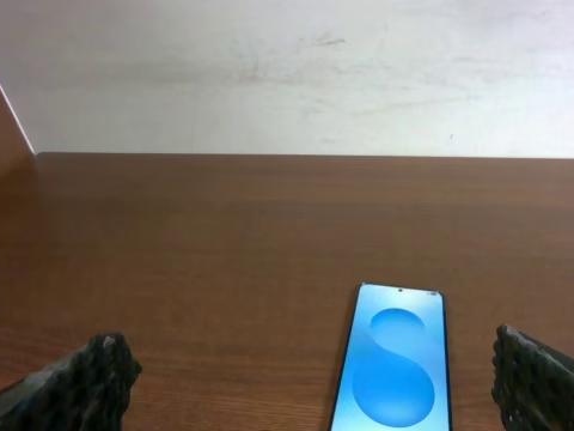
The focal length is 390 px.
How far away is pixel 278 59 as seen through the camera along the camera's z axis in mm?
556

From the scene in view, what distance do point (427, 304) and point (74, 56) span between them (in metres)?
0.61

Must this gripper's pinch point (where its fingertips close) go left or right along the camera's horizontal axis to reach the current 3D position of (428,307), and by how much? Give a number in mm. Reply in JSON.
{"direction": "right", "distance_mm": 110}

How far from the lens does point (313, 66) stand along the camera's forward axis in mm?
551

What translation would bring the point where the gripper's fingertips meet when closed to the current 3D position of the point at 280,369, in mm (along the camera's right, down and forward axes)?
(-11, 78, 189)

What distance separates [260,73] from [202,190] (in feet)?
0.63

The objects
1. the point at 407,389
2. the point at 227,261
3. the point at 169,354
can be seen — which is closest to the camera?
the point at 407,389

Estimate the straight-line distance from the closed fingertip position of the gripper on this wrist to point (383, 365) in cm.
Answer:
20.0

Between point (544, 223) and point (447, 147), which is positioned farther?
point (447, 147)

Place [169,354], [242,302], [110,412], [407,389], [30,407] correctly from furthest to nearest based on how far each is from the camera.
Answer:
[242,302], [169,354], [407,389], [110,412], [30,407]

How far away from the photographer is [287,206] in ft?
1.58

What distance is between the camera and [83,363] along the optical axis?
80mm

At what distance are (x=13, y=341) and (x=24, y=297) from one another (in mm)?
56

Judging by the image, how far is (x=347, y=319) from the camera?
31.9 cm

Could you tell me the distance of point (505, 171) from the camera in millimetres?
526

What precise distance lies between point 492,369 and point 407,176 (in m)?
0.31

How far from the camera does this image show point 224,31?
0.55m

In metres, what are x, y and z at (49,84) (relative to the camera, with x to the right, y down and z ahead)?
(-0.372, -0.206, 0.636)

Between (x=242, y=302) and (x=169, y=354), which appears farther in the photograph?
(x=242, y=302)

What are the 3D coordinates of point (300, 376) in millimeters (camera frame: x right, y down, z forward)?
(10, 115, 278)

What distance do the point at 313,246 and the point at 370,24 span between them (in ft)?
1.04

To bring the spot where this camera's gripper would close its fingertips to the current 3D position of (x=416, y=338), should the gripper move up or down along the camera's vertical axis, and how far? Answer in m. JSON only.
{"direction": "down", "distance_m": 0.059}

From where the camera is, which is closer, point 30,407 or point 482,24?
point 30,407

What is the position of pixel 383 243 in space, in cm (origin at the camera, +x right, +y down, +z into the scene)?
(10.2, 3.0, 40.5)

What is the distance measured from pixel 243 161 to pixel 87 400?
1.762 feet

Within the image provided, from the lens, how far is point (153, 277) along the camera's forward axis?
385mm

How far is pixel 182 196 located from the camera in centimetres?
51.8
